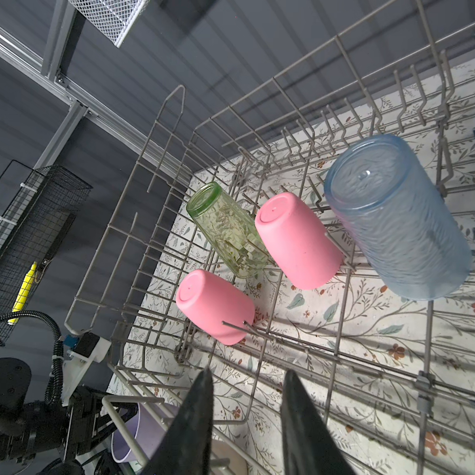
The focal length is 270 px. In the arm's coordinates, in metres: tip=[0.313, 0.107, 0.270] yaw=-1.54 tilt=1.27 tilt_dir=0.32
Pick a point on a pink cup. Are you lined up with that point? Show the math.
Pink cup: pixel (306, 256)
Where the gripper would land if lowered vertically: (427, 429)
Error right in the picture: about -0.048 m
Error up in the picture: about 0.156 m
Picture right, in the arm's axes = (cos(yaw), sin(yaw)) = (cos(-1.54), sin(-1.54)) = (0.031, -1.000)
Picture up, in the arm's axes = (-sin(yaw), cos(yaw)) = (1.000, 0.031)
Move = error right * picture right + error up * picture up = -0.048 * (0.031, -1.000) + 0.156 * (1.000, 0.031) = (0.155, 0.053) m
Goal = tip + move = (0.313, 0.107) + (0.155, 0.053) = (0.468, 0.160) m
Length of the move = sqrt(0.155^2 + 0.053^2) = 0.164 m
Lined up (within 0.02 m)? 0.164 >= 0.02, so no
